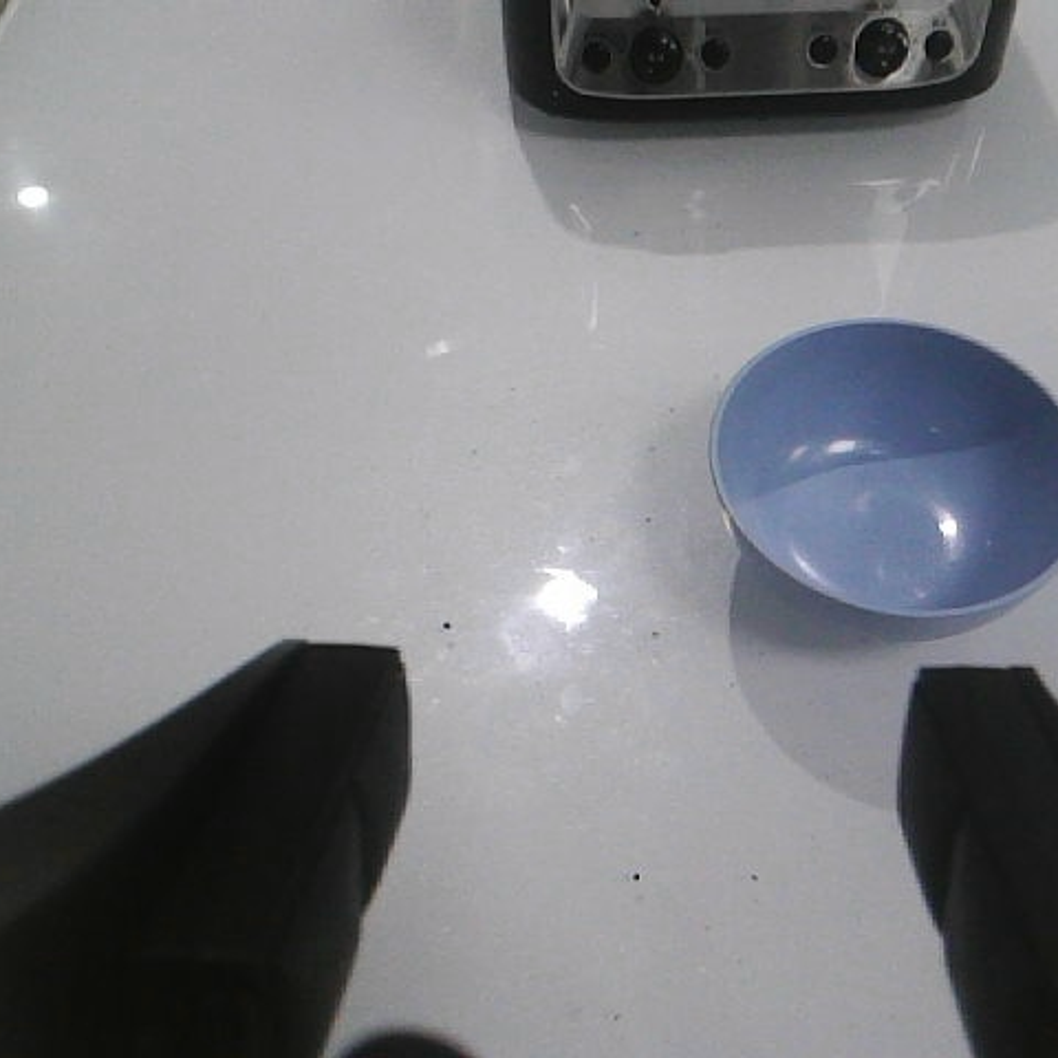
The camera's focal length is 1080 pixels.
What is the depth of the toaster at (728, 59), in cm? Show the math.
Actual span ≈ 25.8 cm
Opposite edges: (508, 59), (1001, 59)
Apparent span = 1001 − 508 = 493 px
Distance = focal length × actual span / apparent span = 1080 × 25.8 / 493 = 56.5 cm
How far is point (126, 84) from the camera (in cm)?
61.5
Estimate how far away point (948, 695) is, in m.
0.104
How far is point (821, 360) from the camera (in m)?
0.429
